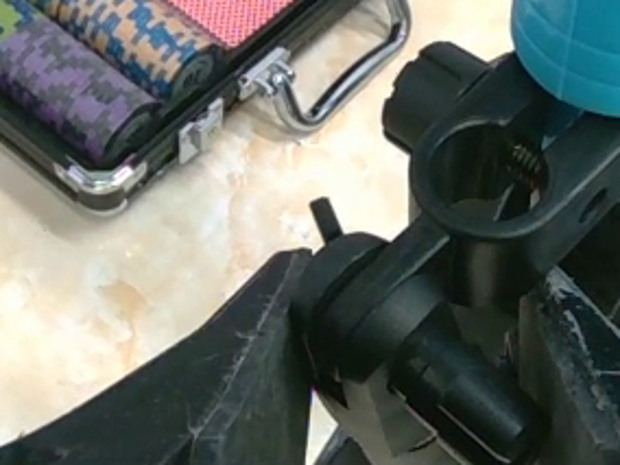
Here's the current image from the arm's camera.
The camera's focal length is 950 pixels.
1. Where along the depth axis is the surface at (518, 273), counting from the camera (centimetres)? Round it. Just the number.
12
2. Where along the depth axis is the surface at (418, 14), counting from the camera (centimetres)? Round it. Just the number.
53
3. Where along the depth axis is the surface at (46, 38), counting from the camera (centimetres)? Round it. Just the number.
42
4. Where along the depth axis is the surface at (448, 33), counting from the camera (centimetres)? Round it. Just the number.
52
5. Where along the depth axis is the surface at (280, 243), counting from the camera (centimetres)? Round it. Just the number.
44
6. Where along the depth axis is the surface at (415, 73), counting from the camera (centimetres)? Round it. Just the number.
13
